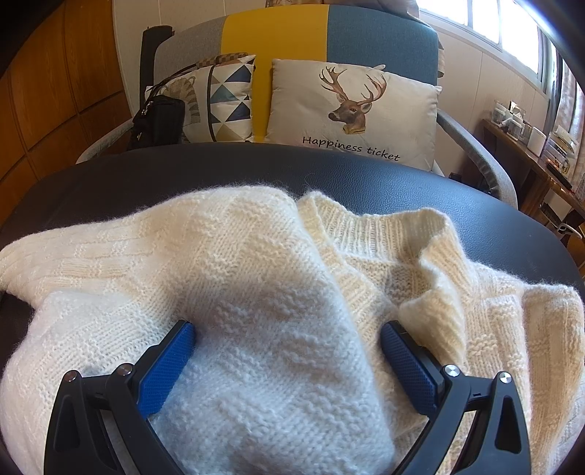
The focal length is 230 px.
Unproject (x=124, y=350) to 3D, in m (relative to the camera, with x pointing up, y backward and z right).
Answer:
(-0.048, -0.085, -0.083)

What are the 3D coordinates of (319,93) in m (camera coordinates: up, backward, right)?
(0.427, -0.472, 0.082)

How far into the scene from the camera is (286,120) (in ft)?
1.773

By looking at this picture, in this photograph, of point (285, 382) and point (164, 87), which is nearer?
point (285, 382)

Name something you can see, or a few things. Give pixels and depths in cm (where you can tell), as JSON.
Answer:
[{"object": "deer cushion", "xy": [350, 109], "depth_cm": 47.2}, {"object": "wooden side shelf", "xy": [535, 160]}, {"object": "black bag", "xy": [157, 121], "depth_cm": 50.0}, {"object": "triangle-pattern cushion", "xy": [227, 102], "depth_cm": 53.9}, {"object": "cream knit sweater", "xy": [255, 277], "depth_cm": 10.3}, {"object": "black padded table", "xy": [365, 175], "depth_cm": 21.4}]

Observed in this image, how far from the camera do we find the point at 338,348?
0.260ft

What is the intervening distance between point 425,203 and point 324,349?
0.183 metres

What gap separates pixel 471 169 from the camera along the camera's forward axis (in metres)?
0.756

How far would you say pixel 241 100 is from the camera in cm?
54.8

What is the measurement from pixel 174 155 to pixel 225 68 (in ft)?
1.527

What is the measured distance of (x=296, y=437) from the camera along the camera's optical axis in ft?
0.192

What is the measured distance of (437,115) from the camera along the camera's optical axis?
18.77 inches

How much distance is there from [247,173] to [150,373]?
0.672 ft

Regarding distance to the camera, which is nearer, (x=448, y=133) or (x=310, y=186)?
(x=310, y=186)

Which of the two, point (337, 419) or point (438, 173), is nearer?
point (337, 419)

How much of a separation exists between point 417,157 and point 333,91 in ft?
0.947

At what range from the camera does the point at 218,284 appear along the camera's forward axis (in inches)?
4.19

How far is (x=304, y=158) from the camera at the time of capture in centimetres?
23.7
